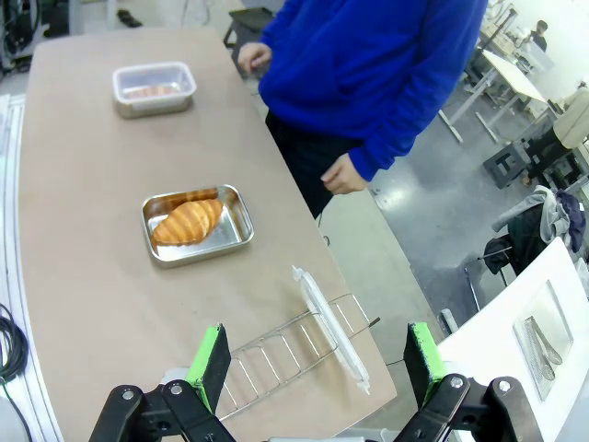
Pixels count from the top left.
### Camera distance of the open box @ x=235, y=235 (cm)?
63.6 centimetres

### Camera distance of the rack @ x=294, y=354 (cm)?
56.3 centimetres

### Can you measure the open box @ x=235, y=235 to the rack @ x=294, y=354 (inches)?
9.9 inches

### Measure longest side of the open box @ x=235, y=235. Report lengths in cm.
19.5 centimetres

